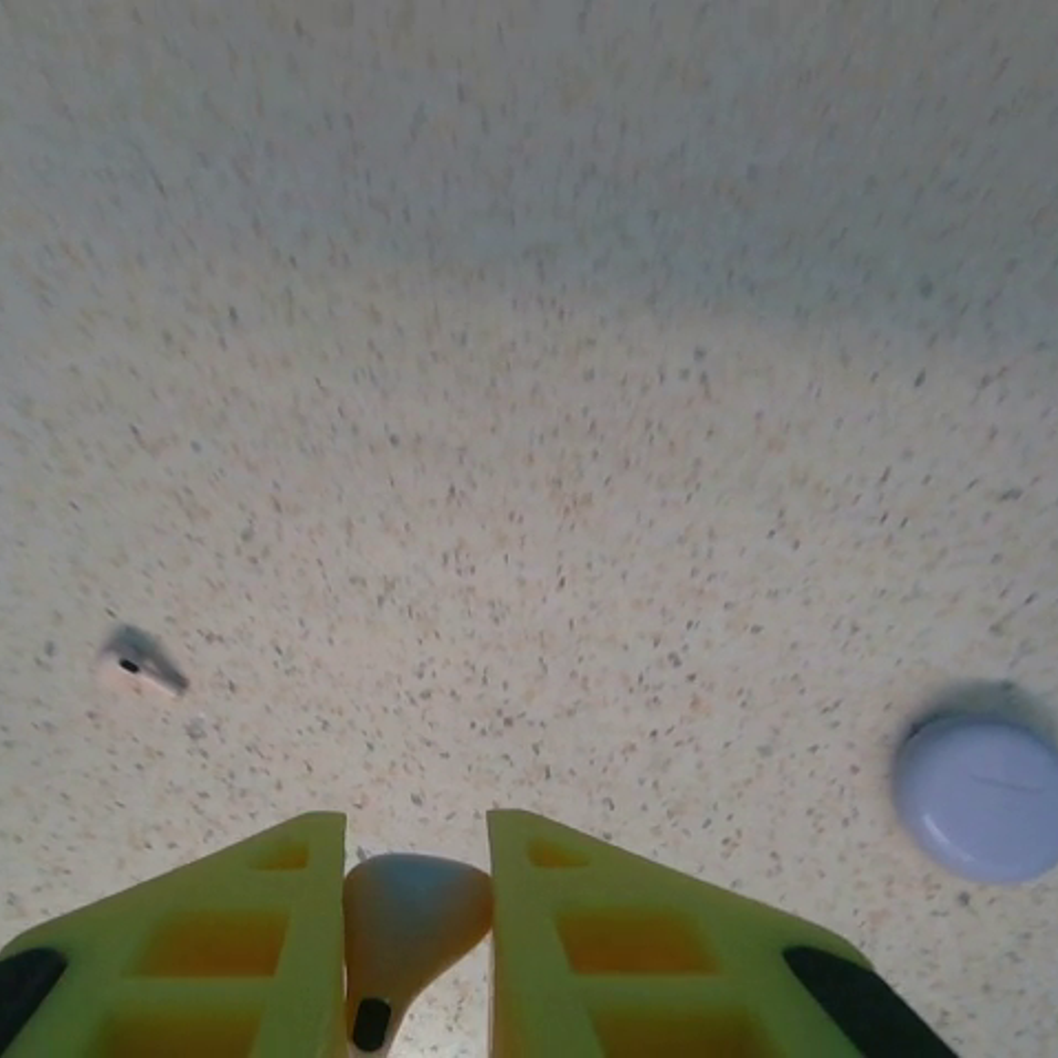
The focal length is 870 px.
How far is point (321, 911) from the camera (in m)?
0.069
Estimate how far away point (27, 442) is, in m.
0.331
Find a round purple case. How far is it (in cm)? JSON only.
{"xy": [988, 796], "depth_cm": 25.0}
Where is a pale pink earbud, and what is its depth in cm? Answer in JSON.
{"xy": [414, 908], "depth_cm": 8.9}
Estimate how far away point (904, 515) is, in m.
0.282
